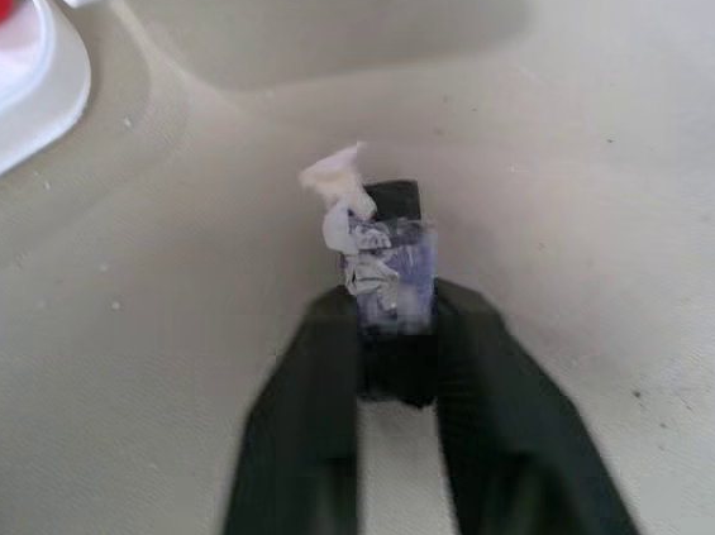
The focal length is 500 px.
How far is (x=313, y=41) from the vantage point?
0.116m

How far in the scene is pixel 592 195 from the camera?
110mm

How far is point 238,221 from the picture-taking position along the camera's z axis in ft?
0.349

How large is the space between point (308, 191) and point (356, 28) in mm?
43

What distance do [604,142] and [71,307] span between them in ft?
0.399

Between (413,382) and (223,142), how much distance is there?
6.7 centimetres

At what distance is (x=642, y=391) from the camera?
0.338ft

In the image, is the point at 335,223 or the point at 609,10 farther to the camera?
the point at 609,10

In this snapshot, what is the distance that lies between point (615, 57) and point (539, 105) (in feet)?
0.073

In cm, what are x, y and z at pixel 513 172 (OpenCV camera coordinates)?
(3.5, -2.1, 11.1)

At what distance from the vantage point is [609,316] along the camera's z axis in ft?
0.345

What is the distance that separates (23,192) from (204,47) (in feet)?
0.170

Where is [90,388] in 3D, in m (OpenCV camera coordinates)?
(-0.053, 0.024, 0.099)

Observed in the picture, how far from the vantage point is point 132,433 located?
0.096 metres

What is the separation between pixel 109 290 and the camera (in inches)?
4.08

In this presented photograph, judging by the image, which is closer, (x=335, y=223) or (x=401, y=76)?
(x=335, y=223)

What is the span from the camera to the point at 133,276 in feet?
0.341

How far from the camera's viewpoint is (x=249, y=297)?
0.335ft

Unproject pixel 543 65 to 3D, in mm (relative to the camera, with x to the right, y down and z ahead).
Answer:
(44, -48, 116)

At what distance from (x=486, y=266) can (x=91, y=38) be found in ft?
0.341
